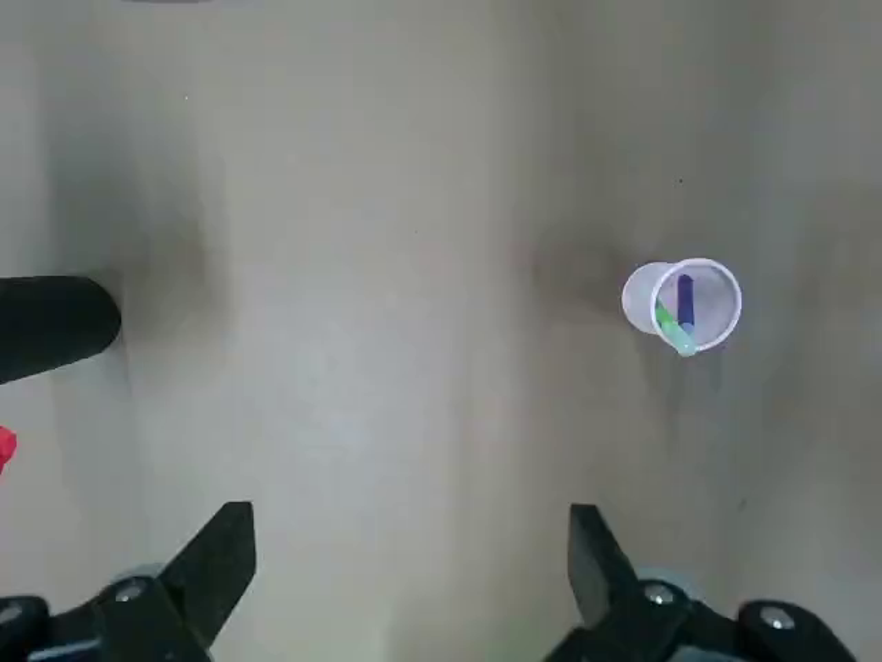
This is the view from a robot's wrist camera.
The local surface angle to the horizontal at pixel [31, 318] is 87 deg.
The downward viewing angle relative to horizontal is 82 deg.
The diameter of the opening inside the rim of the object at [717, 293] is 3.1 in.
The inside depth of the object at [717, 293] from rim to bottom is 3.4 in.
